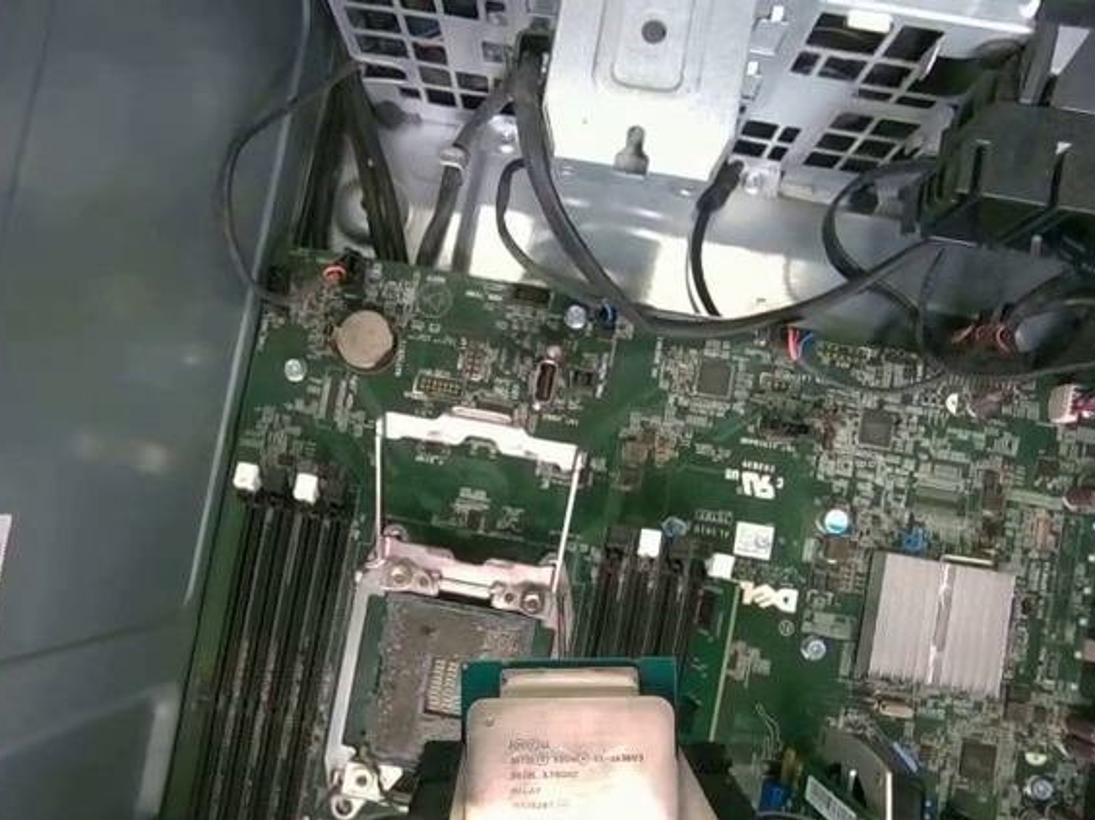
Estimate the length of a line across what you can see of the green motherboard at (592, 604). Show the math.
Physical size ≈ 30.1 cm
Edge pixels: (214, 552), (1080, 673)
Apparent size = √((1080 − 214)² + (673 − 552)²) = 874 px
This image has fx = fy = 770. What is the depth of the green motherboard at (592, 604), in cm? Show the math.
Depth = focal length × physical size / apparent size = 770 × 30.1 / 874 = 26.5 cm
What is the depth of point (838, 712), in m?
0.261
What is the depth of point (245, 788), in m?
0.263
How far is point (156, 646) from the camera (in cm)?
24.5
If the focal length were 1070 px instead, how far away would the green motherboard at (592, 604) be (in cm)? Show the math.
Depth = focal length × physical size / apparent size = 1070 × 30.1 / 874 = 36.9 cm
